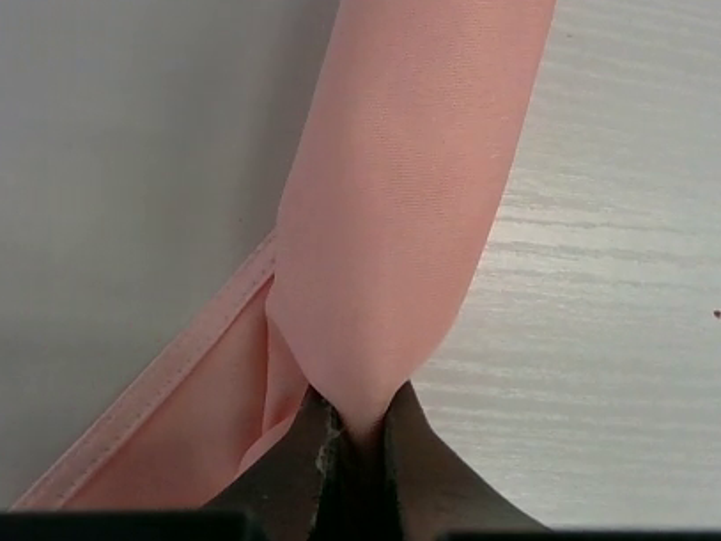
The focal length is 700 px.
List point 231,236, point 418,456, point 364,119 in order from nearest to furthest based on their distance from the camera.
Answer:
point 418,456 < point 364,119 < point 231,236

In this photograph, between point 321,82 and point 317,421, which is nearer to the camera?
point 317,421

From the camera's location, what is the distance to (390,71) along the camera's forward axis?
133mm

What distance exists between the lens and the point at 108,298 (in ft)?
0.505

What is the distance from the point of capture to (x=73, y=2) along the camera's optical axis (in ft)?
0.518

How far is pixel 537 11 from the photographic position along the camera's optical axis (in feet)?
0.492

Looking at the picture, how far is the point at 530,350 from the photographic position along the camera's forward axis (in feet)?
0.543

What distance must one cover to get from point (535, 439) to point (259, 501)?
3.85 inches

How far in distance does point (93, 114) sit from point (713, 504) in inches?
6.88

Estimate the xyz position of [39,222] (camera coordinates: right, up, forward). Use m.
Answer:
(-0.070, 0.010, 0.153)

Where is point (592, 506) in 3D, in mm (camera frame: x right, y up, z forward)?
(56, -57, 165)

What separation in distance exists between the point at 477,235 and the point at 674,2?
0.087 metres

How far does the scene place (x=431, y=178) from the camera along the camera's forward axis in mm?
135

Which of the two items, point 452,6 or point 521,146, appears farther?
point 521,146

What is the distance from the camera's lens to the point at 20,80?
155 mm

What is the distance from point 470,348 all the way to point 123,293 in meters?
0.080

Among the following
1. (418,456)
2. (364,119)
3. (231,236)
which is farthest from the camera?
(231,236)

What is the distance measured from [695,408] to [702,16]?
0.326 feet

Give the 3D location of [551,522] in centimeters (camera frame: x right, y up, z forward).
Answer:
(4.6, -6.0, 16.3)

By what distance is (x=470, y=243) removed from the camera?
145mm

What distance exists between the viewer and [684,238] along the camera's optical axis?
0.173m

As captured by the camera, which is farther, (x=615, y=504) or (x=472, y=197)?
(x=615, y=504)

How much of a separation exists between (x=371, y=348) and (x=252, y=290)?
0.039m
